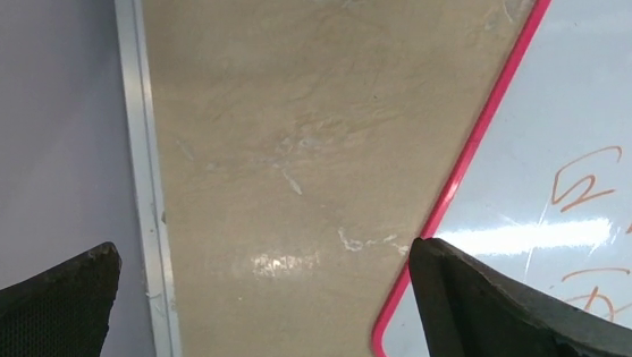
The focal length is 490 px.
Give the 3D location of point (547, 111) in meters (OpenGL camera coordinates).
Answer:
(0.131, 0.038, -0.279)

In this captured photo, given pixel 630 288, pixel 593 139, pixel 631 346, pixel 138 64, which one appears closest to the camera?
pixel 631 346

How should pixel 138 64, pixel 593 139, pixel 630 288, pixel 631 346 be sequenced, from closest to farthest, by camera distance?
pixel 631 346 → pixel 138 64 → pixel 593 139 → pixel 630 288

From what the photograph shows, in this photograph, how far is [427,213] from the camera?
292 mm

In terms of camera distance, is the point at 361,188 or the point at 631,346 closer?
the point at 631,346

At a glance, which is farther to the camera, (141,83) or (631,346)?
(141,83)

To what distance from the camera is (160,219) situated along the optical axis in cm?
28.5

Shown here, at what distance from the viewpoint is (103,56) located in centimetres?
26.0

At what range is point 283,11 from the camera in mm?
260

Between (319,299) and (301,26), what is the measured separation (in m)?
0.16

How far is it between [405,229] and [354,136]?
0.212ft

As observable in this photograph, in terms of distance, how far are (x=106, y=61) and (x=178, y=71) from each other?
0.04 metres

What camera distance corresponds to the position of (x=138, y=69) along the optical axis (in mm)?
264

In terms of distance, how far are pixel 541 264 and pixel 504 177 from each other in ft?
0.20

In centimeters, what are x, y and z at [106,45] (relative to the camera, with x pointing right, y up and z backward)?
(-11.4, 7.2, -25.8)

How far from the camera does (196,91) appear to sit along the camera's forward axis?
26.8cm

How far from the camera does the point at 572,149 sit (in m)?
0.28

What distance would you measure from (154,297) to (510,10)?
0.870ft

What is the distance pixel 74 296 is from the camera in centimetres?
10.7

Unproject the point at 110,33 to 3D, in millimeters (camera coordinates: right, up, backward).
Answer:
(-111, 79, -257)

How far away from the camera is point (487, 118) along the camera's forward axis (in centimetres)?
27.8

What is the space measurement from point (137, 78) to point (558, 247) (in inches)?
10.46
